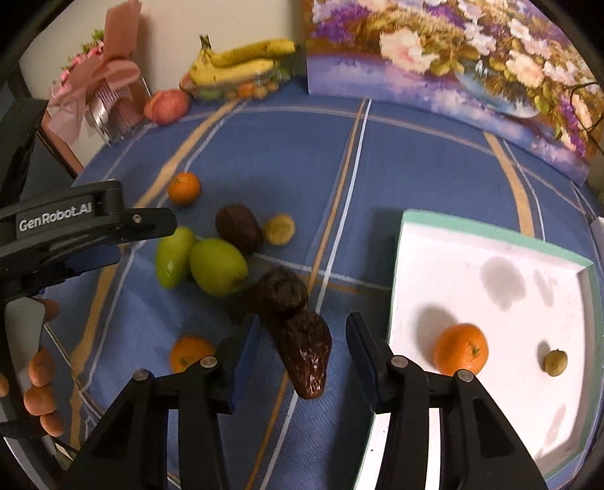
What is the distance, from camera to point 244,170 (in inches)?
9.02

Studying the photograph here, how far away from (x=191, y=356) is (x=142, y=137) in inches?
17.48

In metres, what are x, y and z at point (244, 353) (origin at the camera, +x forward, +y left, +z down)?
(0.082, 0.021, 0.036)

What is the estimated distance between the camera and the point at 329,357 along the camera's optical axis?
0.143 m

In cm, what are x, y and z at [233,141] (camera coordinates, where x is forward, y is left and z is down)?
(25.8, 8.6, -14.9)

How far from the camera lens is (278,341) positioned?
13.2 cm

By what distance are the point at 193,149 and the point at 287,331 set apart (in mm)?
276

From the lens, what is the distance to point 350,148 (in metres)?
0.225

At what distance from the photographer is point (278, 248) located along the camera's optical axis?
0.183m

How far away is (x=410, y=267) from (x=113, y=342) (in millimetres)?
277

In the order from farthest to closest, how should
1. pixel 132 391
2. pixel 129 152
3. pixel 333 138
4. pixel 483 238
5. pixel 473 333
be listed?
pixel 129 152, pixel 333 138, pixel 483 238, pixel 473 333, pixel 132 391

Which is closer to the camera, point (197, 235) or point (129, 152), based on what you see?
point (197, 235)

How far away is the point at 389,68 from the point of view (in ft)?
0.759

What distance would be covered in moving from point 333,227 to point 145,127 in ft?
1.579

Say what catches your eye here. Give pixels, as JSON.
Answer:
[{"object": "big flower painting", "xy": [446, 57]}]

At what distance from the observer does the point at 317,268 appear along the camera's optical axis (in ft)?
0.564

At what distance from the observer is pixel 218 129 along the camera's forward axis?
11.07 inches

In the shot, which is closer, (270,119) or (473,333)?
(473,333)
